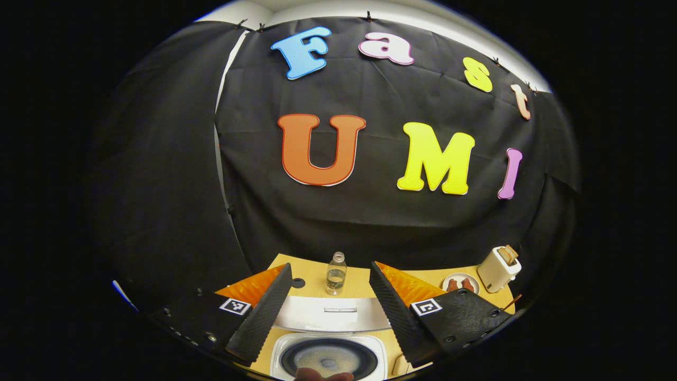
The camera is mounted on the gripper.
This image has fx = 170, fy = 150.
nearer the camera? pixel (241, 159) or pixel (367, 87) Pixel (367, 87).
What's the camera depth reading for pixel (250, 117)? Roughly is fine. ~21 inches.
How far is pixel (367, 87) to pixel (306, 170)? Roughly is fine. ~16 inches.
